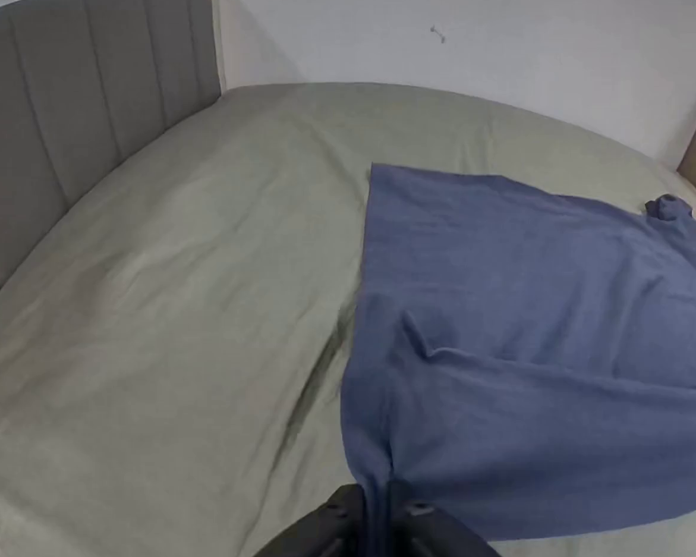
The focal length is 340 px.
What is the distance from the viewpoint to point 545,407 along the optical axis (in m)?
0.163

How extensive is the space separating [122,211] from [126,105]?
11.62 inches

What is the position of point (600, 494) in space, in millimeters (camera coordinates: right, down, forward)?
(144, 115, 126)

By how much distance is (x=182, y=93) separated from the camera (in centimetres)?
65.5

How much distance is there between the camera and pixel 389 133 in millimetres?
508

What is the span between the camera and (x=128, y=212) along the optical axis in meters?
0.356

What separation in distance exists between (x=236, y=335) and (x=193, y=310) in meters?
0.047

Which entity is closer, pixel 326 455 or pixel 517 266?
pixel 326 455

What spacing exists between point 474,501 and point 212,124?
0.695 metres

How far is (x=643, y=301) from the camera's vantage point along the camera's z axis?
23.7cm

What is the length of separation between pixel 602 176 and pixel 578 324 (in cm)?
46.4

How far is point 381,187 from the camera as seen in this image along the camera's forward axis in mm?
360

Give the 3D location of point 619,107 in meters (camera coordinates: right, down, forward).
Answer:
(0.792, -0.579, 0.739)

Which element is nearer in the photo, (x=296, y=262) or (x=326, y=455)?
(x=326, y=455)

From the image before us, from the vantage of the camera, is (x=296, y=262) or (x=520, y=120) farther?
(x=520, y=120)

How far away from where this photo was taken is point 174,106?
2.086 feet

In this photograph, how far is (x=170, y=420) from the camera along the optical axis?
0.173 m

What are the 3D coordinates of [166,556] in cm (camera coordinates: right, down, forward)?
(-9.8, 13.3, 11.4)

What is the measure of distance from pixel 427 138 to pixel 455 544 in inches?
20.98

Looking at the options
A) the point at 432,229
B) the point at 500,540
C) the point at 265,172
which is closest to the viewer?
the point at 500,540

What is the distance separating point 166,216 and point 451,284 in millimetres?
299

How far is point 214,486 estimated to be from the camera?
0.477ft

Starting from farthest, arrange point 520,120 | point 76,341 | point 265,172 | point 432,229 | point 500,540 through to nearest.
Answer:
1. point 520,120
2. point 265,172
3. point 432,229
4. point 76,341
5. point 500,540
